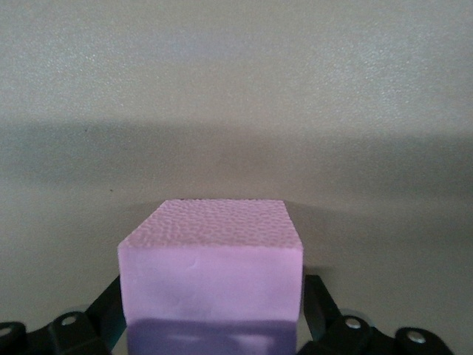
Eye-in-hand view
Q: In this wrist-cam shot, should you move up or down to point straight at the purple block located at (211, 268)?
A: Seen from the hand camera, aiming at the purple block located at (211, 268) calls for a shift up.
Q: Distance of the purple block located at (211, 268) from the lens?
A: Seen from the camera, the purple block located at (211, 268) lies at a depth of 90 mm.
